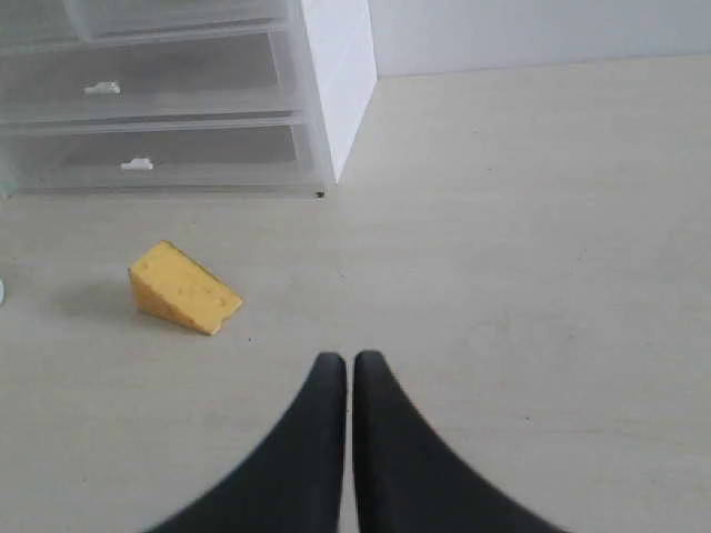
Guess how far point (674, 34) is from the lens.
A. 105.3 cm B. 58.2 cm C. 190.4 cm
B

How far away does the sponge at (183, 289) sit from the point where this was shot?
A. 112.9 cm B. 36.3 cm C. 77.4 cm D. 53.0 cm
B

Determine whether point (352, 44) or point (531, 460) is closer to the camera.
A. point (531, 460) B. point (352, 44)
A

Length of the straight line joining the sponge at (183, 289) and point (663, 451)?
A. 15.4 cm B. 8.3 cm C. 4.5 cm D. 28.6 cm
D

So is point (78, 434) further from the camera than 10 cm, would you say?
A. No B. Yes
B

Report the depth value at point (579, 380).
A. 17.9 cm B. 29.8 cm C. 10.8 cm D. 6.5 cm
B

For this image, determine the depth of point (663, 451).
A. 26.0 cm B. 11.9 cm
A

